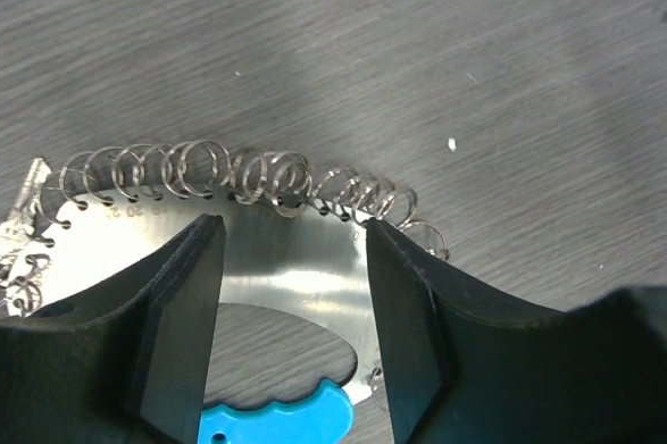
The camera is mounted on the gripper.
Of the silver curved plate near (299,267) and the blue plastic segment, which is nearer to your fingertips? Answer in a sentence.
In the comparison of the silver curved plate and the blue plastic segment, the gripper's nearest is the silver curved plate.
